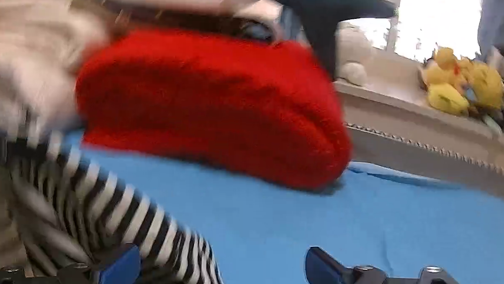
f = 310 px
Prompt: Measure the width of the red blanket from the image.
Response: Around 10 inches

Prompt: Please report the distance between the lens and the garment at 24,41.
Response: Around 26 inches

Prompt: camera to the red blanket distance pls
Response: Around 21 inches

